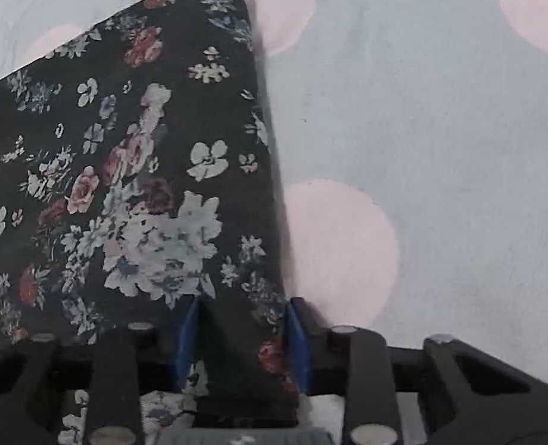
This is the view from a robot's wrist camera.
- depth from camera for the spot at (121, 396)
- 0.067 m
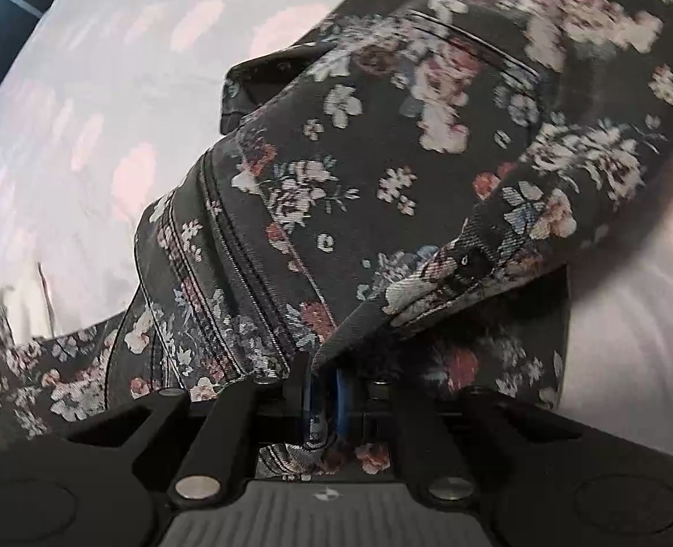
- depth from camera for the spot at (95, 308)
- 0.297 m
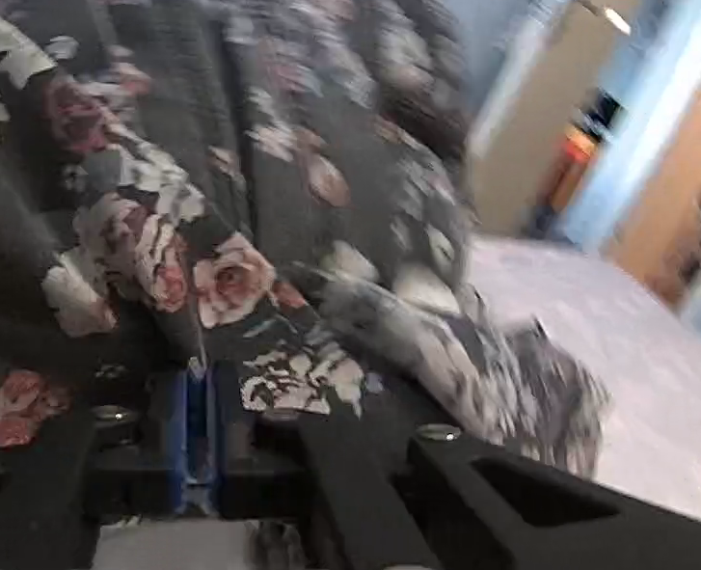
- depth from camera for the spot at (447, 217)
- 0.198 m
